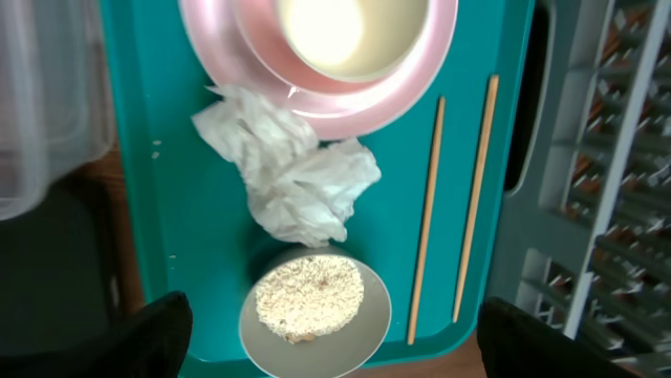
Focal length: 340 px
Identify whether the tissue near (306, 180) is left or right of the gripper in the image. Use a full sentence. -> To reach the tissue near (306, 180), the hand has to go left.
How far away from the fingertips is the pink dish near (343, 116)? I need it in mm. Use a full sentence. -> The pink dish near (343, 116) lies roughly 185mm from the fingertips.
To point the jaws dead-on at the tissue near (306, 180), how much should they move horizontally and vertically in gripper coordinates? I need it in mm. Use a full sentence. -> Aligning the claw with the tissue near (306, 180) in gripper coordinates takes 20mm to the left and 22mm down.
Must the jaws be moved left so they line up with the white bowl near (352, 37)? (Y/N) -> N
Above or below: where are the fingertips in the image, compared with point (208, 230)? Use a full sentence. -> The fingertips appear below point (208, 230) in the image.
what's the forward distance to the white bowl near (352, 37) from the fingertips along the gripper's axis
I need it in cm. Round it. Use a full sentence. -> Projected onto the approach axis, the distance from the fingertips to the white bowl near (352, 37) comes to 20cm.
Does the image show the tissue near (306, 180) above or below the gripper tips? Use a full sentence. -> In the image, the tissue near (306, 180) is above the gripper tips.
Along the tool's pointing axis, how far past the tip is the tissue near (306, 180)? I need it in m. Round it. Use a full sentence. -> The tissue near (306, 180) lies ahead of the gripper tips, along the gripper axis, by 0.14m.
